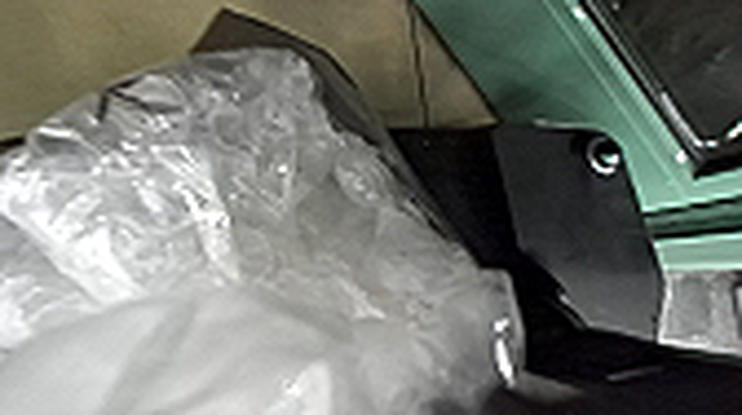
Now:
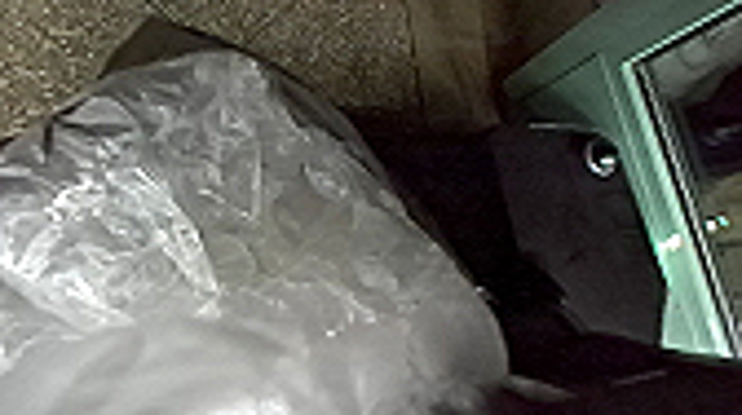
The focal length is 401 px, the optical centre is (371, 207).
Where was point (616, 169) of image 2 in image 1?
[618, 169]
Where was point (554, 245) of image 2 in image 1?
[554, 243]
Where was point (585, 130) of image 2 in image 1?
[589, 127]
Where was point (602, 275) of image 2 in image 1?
[602, 275]
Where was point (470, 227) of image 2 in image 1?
[470, 224]
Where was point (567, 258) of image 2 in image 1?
[567, 257]
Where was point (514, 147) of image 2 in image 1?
[516, 144]
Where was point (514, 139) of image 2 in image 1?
[516, 135]
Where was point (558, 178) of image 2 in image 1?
[560, 176]
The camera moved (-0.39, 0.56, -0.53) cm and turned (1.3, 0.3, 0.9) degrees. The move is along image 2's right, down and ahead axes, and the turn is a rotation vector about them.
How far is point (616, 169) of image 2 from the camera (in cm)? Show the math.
In image 1: (618, 169)
Lens distortion: small
With the camera's turn undone = (618, 169) rotated by (-1.3, -0.3, -0.9) degrees = (614, 174)
Disparity in y = 174 - 169 = 5 px, too small to triangulate
Depth by eye ~ 62.1 cm
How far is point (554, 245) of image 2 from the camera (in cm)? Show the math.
In image 1: (554, 243)
Lens distortion: small
With the camera's turn undone = (554, 243) rotated by (-1.3, -0.3, -0.9) degrees = (552, 249)
Disparity in y = 249 - 245 = 4 px, too small to triangulate
Depth by eye ~ 54.1 cm
